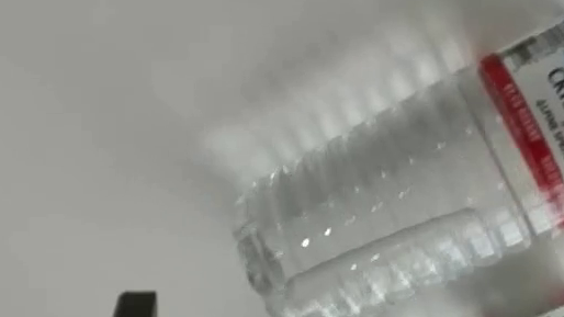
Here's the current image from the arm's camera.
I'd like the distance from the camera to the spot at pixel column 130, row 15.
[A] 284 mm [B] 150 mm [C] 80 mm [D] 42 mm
A
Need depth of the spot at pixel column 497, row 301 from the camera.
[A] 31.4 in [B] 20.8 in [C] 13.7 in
C
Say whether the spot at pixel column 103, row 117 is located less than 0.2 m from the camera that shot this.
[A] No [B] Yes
A
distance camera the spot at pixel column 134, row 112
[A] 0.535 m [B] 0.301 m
B
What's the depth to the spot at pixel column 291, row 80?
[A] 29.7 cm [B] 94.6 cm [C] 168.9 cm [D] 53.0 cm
A
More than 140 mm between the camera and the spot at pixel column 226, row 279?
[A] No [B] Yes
B
